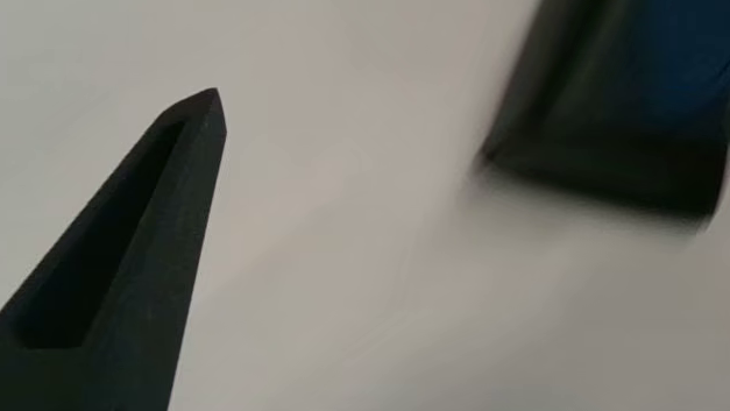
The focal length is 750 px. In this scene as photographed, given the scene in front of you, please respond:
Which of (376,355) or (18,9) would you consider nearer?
(376,355)

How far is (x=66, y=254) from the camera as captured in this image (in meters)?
0.09

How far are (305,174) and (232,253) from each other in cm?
3.0

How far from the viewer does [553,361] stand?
20.8 cm

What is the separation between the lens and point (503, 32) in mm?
232

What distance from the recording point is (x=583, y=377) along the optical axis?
0.677 ft

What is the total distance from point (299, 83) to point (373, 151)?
0.03 meters

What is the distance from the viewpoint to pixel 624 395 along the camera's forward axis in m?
0.20

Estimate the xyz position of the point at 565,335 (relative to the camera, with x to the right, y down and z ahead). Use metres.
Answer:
(0.056, 0.036, 0.209)

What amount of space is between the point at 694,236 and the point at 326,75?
120mm

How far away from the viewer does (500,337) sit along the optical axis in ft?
0.69

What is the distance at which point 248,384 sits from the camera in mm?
207

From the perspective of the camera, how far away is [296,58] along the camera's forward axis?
22.9cm

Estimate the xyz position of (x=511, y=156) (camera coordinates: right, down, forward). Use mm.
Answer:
(43, -14, 217)

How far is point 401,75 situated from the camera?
22.8 cm

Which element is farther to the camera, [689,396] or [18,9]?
[18,9]

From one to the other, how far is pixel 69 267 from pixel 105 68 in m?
0.15

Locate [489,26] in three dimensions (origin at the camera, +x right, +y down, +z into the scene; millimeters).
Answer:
(40, -57, 232)

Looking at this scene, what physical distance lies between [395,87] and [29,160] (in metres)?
0.11

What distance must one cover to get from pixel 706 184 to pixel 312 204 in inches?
4.49
